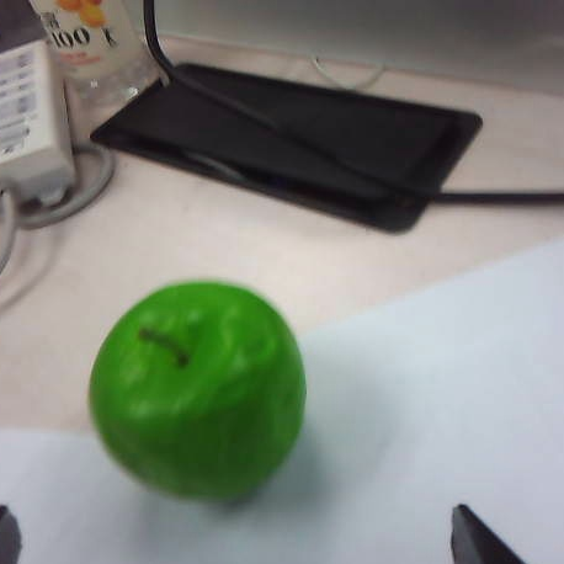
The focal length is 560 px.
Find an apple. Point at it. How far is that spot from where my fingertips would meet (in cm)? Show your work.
Where the fingertips would meet: pixel (231, 511), depth ≈ 9.6 cm
Apple: pixel (196, 394), depth ≈ 18.2 cm
Forward = object depth - fingertip depth = 18.2 - 9.6 = 8.6 cm
Right of the fingertips ≈ -2.0 cm
Down from the fingertips ≈ -0.4 cm
Distance = √(forward² + right² + down²) = √(8.6² + (-2.0)² + (-0.4)²) = 8.8 cm
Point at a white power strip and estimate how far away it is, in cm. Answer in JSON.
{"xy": [21, 147], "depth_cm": 35.0}
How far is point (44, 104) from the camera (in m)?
0.389
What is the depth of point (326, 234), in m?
0.313
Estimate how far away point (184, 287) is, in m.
0.214
